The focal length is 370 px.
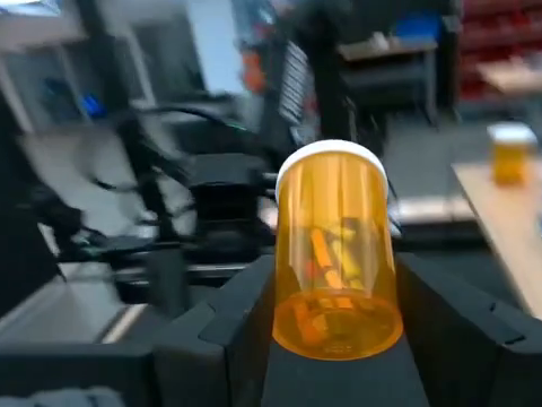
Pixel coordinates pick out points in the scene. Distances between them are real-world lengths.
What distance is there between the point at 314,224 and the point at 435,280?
0.121ft

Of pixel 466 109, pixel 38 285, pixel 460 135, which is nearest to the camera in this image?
pixel 38 285

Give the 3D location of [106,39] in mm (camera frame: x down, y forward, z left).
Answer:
(-260, 595, 258)

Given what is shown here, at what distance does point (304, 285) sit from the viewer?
9.6 centimetres

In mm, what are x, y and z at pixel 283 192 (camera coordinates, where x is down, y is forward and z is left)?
(-4, 124, -5)

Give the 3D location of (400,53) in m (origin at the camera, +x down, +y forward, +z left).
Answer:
(-1.598, 3.791, -1.384)

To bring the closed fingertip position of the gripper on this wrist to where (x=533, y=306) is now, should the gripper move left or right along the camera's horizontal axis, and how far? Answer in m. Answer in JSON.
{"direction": "right", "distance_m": 0.179}

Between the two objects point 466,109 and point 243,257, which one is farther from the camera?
point 466,109

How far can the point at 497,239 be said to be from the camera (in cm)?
34.1

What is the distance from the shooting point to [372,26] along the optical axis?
3.879 metres

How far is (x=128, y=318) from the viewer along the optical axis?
0.599 metres

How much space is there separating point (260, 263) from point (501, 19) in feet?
14.110

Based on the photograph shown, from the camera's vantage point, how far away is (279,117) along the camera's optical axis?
1.361 ft

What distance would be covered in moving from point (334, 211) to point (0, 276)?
2.758 meters

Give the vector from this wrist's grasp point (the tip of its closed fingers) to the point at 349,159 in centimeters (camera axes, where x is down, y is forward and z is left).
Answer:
(-3.3, 1.0, -0.7)

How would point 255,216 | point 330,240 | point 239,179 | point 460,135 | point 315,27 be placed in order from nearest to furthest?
point 330,240, point 239,179, point 255,216, point 315,27, point 460,135

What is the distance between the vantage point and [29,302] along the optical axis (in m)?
2.401

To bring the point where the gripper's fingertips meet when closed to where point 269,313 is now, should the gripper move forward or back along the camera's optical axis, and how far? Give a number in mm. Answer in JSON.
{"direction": "back", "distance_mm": 17}

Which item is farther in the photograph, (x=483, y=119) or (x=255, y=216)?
(x=483, y=119)

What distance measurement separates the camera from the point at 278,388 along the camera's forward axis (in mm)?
417

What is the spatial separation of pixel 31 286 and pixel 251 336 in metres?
2.858

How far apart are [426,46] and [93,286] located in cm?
369.6

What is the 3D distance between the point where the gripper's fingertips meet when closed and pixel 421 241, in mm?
539

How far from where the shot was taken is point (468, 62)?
3.567m

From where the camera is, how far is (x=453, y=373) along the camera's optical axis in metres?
0.070

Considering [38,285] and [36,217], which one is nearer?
[36,217]

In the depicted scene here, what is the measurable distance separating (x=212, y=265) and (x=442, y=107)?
4.210m
